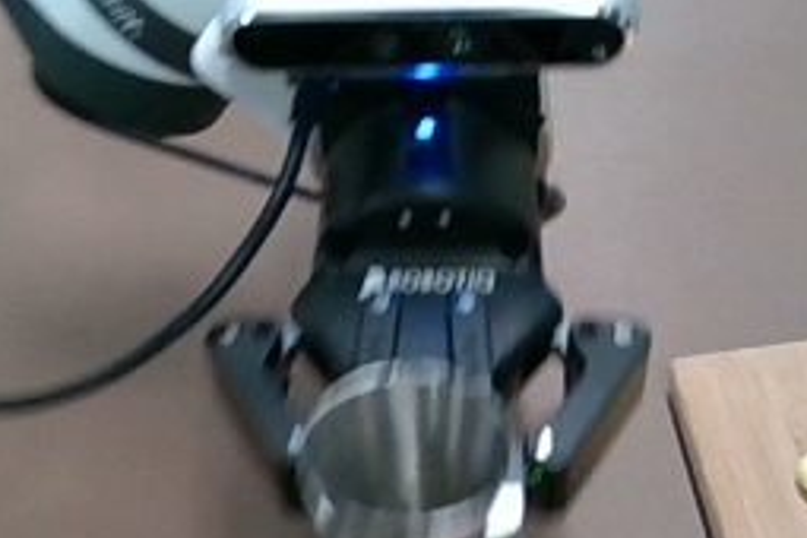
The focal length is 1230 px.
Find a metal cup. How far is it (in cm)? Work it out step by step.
Position in the image: (409, 485)
Edge pixels: (295, 435), (518, 527)
Size in the image = √((518 − 295)² + (527 − 435)²) = 241 px
True size ≈ 5.5 cm
Depth = focal length × true size ÷ size in the image = 1230 × 5.5 ÷ 241 = 28.1 cm
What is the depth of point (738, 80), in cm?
67.4
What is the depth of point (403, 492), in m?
0.281
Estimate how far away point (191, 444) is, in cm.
53.8
